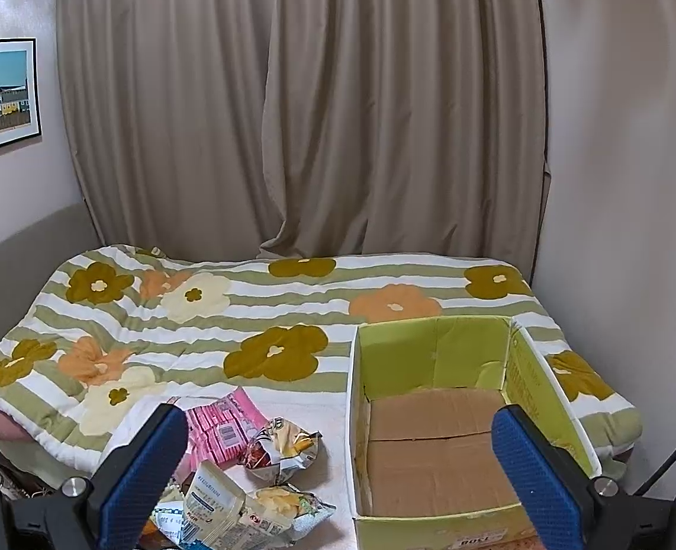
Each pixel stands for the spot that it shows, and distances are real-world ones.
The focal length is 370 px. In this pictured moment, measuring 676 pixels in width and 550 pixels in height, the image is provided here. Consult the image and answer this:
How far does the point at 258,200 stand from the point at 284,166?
0.856ft

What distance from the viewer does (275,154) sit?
135.1 cm

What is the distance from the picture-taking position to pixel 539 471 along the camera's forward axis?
7.7 centimetres

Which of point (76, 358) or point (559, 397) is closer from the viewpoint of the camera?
point (559, 397)

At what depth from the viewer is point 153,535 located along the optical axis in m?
0.29

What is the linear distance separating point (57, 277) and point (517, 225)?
1987mm

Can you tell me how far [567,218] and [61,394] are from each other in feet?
5.72

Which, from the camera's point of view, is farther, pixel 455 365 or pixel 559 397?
pixel 455 365

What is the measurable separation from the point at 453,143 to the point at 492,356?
3.676 ft

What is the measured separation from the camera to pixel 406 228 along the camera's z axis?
5.153 ft

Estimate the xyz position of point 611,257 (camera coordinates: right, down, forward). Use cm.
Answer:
(83.3, -7.2, 87.9)

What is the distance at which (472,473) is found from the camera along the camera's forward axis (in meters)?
0.40

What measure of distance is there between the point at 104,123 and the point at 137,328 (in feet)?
3.45

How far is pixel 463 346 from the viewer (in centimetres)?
53.4

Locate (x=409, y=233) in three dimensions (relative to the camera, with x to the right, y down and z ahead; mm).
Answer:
(315, -186, 1576)

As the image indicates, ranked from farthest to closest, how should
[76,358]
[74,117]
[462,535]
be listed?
[74,117], [76,358], [462,535]

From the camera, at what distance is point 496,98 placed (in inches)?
49.90

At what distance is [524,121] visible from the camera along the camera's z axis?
1.25 meters

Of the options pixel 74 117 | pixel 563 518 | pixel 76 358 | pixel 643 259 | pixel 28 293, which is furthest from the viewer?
pixel 74 117

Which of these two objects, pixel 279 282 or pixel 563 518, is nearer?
pixel 563 518

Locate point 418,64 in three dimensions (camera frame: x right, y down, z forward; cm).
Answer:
(31.2, -83.6, 124.3)

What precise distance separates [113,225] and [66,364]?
102.9 centimetres

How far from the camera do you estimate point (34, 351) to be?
0.84 m
